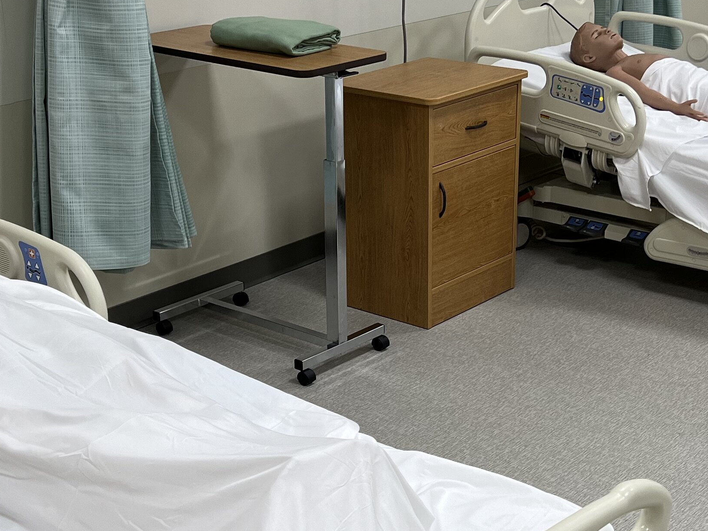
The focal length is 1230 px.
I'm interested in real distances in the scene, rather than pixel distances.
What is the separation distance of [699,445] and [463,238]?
111 cm

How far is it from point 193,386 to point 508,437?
132 cm

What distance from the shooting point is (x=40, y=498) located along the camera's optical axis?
6.30ft

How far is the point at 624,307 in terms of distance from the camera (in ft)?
13.5

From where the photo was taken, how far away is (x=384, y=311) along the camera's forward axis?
158 inches

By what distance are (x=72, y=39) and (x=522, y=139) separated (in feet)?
5.96

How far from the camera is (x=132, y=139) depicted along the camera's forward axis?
3315 millimetres

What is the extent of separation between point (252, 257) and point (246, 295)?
0.20 m

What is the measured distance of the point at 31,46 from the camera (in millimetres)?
3404

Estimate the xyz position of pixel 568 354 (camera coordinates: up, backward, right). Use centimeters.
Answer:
(-27, -374, 66)

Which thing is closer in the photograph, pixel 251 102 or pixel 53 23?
pixel 53 23

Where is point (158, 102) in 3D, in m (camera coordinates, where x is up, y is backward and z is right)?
(0.44, -3.41, -0.53)

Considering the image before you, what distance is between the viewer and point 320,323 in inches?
155

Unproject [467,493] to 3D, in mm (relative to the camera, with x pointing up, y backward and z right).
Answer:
(-371, -1982, 184)

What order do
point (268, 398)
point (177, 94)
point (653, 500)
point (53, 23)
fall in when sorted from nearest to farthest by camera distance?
point (653, 500)
point (268, 398)
point (53, 23)
point (177, 94)

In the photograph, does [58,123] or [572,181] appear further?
[572,181]

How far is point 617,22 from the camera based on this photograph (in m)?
5.12

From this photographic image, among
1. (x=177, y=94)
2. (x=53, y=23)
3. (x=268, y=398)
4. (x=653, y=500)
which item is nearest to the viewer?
(x=653, y=500)

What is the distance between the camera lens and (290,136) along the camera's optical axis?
427 centimetres

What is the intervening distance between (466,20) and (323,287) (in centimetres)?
127

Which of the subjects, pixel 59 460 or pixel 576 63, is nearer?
pixel 59 460

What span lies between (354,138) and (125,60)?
0.90 meters

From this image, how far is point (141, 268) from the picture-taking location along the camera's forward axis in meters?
3.87
